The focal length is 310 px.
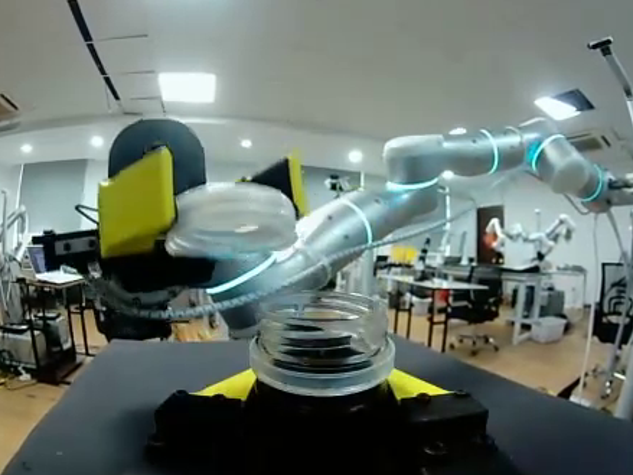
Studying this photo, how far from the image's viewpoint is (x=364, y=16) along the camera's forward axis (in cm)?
169.1

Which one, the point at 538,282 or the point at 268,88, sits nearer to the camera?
the point at 268,88

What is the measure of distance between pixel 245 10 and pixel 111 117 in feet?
7.460

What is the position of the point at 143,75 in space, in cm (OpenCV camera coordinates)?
(-154.9, -147.8, 215.6)

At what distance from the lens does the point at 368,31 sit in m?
1.857

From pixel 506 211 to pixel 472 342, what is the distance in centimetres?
287.1

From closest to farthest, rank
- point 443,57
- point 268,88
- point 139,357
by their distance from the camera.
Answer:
point 139,357, point 443,57, point 268,88

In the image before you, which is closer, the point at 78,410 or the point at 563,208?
the point at 78,410

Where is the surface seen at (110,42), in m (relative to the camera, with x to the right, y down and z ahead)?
(-1.534, -1.486, 1.549)

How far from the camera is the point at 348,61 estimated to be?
229.2 centimetres

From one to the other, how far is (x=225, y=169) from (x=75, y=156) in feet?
8.406

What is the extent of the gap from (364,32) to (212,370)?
2301 millimetres

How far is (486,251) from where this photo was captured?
4679mm

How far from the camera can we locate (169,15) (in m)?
1.468

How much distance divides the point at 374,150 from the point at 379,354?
4581mm

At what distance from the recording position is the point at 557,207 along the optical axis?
13.288ft

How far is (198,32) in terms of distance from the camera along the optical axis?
1.738 m

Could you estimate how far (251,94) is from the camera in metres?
2.847

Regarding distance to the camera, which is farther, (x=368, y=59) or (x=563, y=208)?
(x=563, y=208)

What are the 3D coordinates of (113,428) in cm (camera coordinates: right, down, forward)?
(-23.4, 21.6, 24.1)

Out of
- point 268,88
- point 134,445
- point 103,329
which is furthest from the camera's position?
point 268,88

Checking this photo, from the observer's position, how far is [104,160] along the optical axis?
3872 millimetres

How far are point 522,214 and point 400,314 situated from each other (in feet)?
9.653
